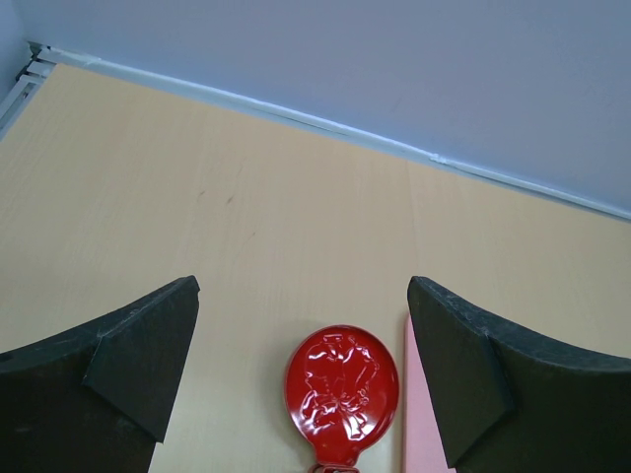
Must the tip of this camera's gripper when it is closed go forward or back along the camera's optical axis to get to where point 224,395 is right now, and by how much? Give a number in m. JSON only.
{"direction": "forward", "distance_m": 0.200}

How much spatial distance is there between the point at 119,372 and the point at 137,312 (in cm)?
1.7

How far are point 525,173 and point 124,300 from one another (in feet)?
2.165

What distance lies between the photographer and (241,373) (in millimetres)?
363

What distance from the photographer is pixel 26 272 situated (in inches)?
13.82

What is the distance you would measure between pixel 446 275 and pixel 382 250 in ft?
0.304

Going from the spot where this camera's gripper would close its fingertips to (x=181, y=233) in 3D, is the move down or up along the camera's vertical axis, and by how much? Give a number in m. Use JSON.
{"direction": "up", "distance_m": 0.026}

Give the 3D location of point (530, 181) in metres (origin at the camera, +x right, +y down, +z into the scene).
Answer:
(0.384, -0.109, 0.691)

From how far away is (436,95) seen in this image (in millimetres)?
556

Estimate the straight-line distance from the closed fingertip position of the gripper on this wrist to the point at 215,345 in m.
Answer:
0.252

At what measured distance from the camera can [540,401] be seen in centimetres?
6.4

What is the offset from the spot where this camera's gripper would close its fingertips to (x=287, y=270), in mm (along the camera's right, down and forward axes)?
(-29, 16, 286)

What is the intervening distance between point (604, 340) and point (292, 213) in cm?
46.8

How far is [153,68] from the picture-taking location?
540 millimetres

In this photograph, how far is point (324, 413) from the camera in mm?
341

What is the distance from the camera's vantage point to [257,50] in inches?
20.21

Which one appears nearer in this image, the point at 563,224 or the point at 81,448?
the point at 81,448

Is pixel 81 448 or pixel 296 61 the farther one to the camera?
pixel 296 61

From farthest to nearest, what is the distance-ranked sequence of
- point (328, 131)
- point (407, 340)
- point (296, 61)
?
point (328, 131), point (296, 61), point (407, 340)

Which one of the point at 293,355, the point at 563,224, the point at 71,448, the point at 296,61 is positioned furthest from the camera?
the point at 563,224

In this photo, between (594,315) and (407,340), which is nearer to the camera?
(407,340)

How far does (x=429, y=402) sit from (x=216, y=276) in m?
0.261

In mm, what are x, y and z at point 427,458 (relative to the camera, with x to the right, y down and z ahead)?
(106, 212, 373)

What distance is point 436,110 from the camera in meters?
0.579

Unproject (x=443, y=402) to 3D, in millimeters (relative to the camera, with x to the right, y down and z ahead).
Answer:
(37, 48, 114)

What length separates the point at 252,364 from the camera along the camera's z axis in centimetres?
37.1

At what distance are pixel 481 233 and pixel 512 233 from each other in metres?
0.061
